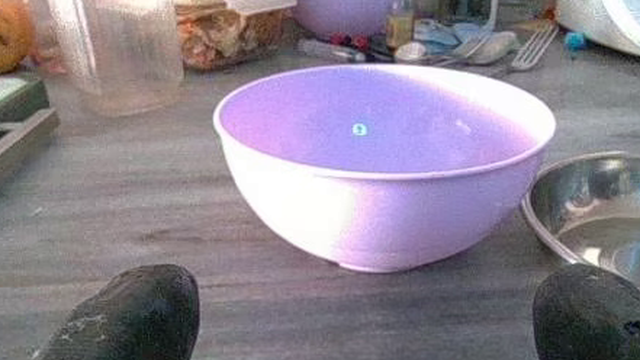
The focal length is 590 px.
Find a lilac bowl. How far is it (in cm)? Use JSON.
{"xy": [436, 176], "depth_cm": 18.9}
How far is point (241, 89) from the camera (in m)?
0.267
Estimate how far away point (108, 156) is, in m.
0.366
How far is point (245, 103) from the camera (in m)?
0.264
